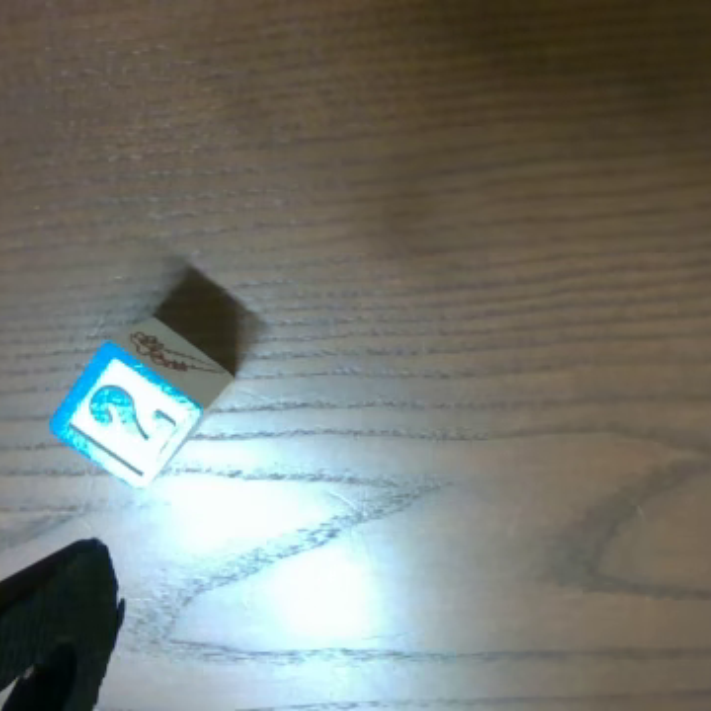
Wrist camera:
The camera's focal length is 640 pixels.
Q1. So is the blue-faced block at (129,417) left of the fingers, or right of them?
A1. left

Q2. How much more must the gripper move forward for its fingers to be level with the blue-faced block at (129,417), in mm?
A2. 64 mm

